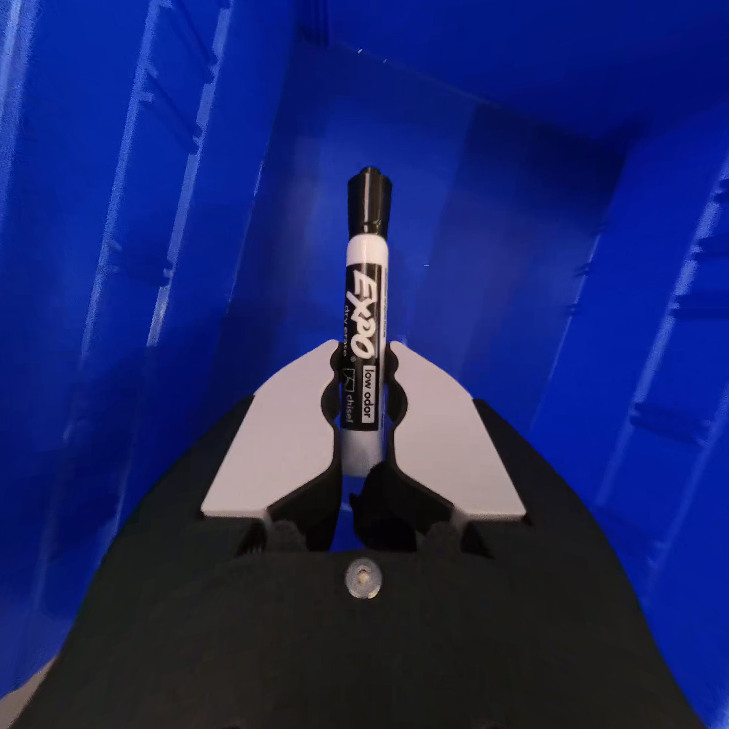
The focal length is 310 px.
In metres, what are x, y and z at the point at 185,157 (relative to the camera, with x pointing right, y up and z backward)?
(-0.060, 0.070, -0.103)

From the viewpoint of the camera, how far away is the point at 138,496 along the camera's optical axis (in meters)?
0.131

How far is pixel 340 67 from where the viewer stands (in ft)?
0.501

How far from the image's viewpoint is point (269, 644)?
42 mm

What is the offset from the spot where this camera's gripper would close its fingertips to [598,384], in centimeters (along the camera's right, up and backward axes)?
(11.5, -1.8, -0.6)

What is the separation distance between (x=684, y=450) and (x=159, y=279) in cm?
19.7

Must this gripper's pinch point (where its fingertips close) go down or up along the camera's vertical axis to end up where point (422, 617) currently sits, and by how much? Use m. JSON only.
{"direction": "down", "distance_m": 0.046}

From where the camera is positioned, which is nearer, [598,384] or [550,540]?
[550,540]

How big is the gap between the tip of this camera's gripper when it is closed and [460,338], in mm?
64

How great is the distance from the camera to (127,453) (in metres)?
0.116

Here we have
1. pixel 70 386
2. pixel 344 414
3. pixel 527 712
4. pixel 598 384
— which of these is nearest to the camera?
pixel 527 712

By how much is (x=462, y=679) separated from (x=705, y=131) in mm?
216

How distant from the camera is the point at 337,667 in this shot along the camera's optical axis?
4.1 cm

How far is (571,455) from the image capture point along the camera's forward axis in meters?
0.154

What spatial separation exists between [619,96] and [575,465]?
173 millimetres

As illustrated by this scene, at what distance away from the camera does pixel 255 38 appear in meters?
0.120

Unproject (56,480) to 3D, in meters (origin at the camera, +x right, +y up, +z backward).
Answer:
(-0.091, -0.034, -0.090)

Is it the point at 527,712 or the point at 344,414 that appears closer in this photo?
the point at 527,712

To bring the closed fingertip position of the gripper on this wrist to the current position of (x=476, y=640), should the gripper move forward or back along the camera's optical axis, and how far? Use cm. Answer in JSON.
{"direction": "back", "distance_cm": 10.1}

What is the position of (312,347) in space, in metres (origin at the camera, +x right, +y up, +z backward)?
(-0.029, 0.010, -0.169)

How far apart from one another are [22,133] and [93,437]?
8.2 cm

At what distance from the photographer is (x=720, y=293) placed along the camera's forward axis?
0.113m

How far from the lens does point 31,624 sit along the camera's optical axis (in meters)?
0.096

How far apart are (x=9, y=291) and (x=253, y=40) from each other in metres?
0.127

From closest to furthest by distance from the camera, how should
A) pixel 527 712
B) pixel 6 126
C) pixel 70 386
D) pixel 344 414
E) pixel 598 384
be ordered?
pixel 527 712, pixel 6 126, pixel 70 386, pixel 344 414, pixel 598 384

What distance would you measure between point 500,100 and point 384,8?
0.069 metres
